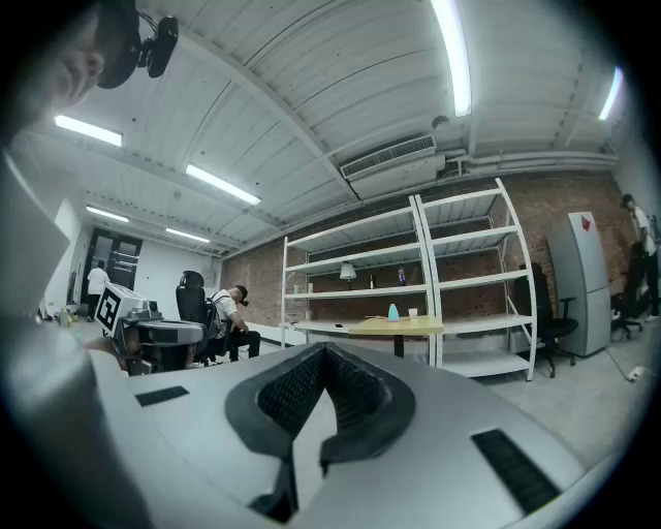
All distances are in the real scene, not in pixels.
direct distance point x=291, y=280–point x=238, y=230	2.42 m
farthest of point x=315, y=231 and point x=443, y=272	point x=315, y=231
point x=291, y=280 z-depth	3.18 m
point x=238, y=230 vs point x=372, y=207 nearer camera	point x=372, y=207
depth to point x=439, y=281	1.74 m
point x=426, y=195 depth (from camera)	2.01 m
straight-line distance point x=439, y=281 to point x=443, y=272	0.13 m
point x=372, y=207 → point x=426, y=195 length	0.87 m
